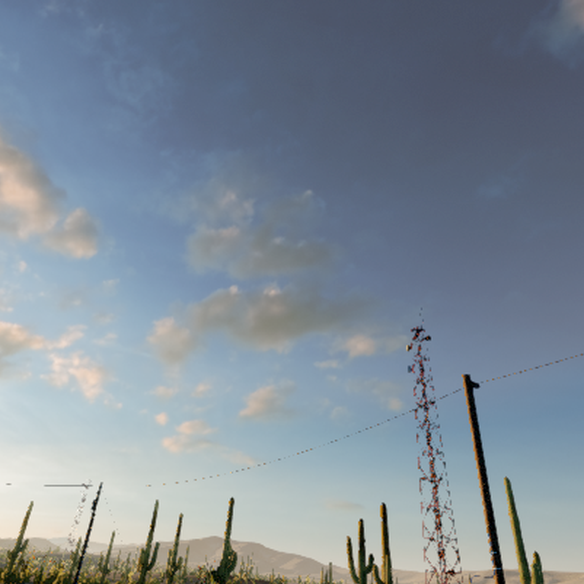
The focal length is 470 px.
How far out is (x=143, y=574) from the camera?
148ft

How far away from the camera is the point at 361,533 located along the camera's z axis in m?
39.5

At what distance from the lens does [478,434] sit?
1195cm

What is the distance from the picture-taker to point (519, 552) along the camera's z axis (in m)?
30.1
